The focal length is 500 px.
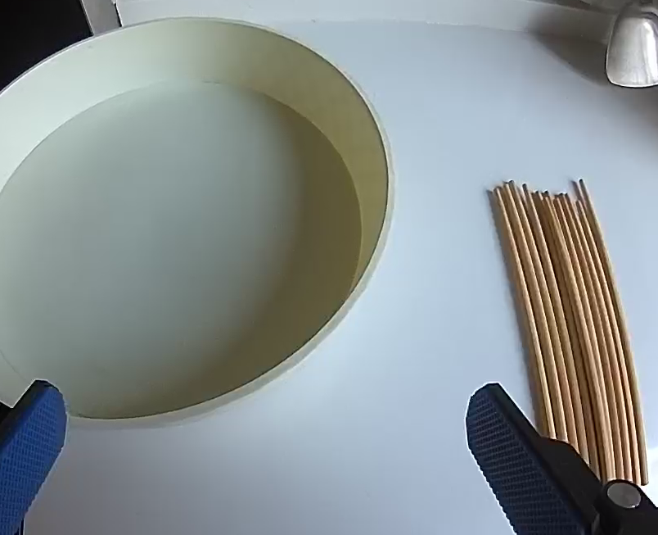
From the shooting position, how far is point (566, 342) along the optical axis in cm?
30.6

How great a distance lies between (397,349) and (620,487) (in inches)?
9.15

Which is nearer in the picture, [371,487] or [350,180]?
[371,487]

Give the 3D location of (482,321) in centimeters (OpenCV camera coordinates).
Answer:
(10.0, 3.5, 31.6)

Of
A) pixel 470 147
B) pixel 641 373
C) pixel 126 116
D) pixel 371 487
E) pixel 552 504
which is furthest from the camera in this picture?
pixel 470 147

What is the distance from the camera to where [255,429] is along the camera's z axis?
0.903ft

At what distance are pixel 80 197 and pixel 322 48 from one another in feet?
0.841

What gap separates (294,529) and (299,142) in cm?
24.9

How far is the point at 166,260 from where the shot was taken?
29.4cm

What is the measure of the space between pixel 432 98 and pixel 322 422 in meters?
0.281

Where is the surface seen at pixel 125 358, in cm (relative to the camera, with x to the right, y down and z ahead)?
(-11.3, 5.2, 26.3)

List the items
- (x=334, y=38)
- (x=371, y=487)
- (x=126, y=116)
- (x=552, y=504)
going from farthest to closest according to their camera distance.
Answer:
(x=334, y=38), (x=126, y=116), (x=371, y=487), (x=552, y=504)

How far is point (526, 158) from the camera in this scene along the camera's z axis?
0.385 meters

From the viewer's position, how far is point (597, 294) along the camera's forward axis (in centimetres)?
32.5

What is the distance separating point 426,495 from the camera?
263 millimetres

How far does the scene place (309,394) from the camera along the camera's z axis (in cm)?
28.7

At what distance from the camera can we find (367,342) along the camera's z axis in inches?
12.03

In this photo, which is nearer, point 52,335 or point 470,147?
point 52,335

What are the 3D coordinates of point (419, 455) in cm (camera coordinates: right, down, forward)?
(5.4, 10.7, 27.4)

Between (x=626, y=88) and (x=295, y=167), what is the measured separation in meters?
0.382

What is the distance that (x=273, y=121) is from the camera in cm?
35.2

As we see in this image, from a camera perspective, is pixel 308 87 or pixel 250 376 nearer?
pixel 250 376

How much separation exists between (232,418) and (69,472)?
0.106 meters
